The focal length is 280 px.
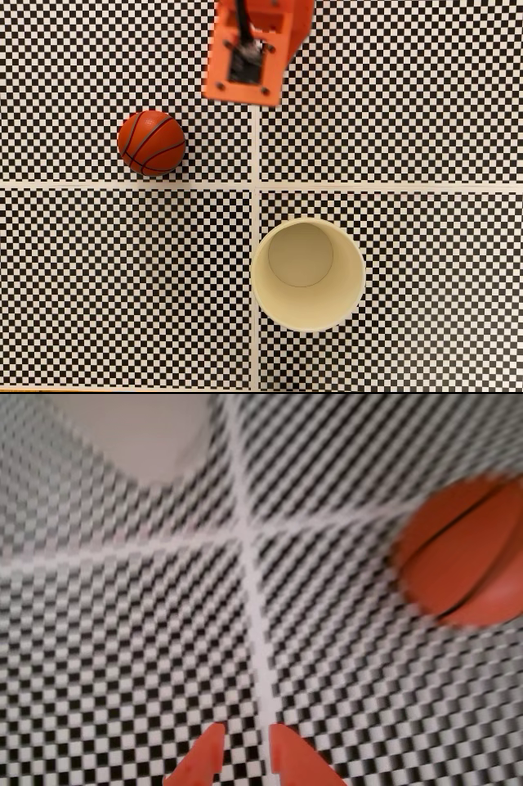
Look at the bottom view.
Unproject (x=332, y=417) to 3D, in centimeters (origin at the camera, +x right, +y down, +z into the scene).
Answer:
(4.1, -10.1, 16.3)

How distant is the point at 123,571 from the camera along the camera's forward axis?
0.147 meters

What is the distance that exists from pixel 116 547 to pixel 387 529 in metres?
0.144

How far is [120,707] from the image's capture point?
0.137 metres

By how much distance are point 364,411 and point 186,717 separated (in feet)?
0.632

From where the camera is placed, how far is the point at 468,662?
141 mm

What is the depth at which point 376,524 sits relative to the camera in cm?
15.4

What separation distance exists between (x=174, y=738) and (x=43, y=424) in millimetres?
185

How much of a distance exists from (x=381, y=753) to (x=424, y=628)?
2.55 inches

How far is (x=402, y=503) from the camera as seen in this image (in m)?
0.156

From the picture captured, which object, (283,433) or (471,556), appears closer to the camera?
(471,556)

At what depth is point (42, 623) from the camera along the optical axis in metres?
0.142

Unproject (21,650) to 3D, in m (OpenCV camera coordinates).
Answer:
(-0.117, 0.028, 0.139)

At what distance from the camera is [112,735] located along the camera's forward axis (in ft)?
0.441

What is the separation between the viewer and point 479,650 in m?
0.142

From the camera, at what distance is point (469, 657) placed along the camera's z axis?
0.142 meters

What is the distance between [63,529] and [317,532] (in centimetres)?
13.4

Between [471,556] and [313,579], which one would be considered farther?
[313,579]

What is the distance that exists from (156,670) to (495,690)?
16.9 cm

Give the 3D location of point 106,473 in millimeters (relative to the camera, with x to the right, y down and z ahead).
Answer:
(-83, -65, 154)

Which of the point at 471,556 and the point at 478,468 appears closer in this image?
the point at 471,556
